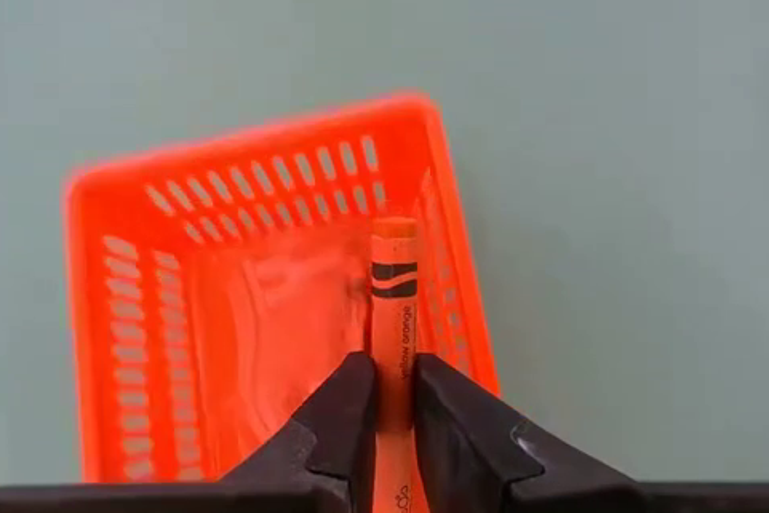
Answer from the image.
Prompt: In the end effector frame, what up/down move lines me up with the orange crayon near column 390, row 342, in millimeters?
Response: 13 up

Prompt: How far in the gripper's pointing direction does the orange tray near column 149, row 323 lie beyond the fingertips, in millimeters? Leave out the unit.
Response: 64

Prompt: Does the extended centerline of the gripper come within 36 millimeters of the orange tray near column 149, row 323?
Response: no

